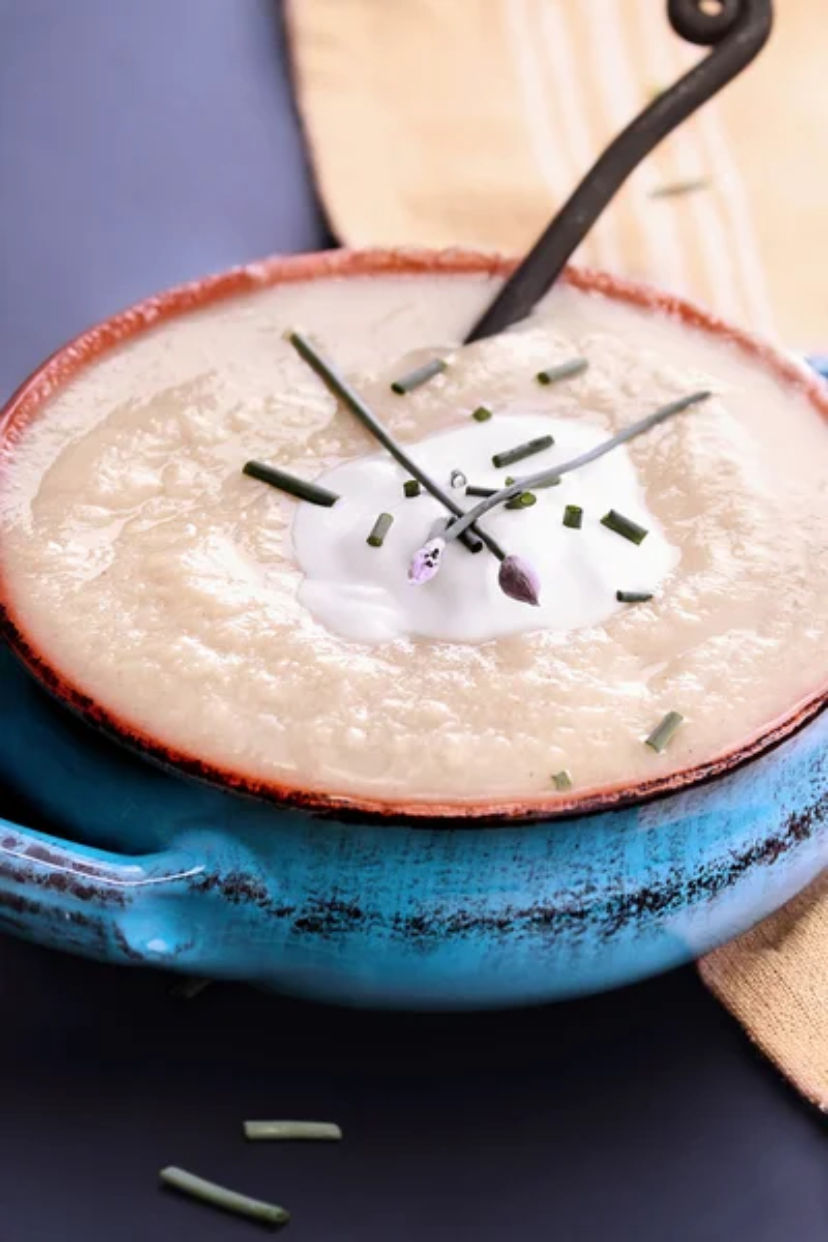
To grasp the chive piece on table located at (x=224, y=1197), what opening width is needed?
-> 0.003 meters
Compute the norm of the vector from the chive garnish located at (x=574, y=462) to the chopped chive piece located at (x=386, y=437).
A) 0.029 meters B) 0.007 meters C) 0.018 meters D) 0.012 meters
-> A)
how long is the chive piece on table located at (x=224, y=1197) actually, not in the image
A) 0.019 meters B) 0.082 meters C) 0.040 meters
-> A)
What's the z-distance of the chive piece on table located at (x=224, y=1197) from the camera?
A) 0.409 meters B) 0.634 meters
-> A)
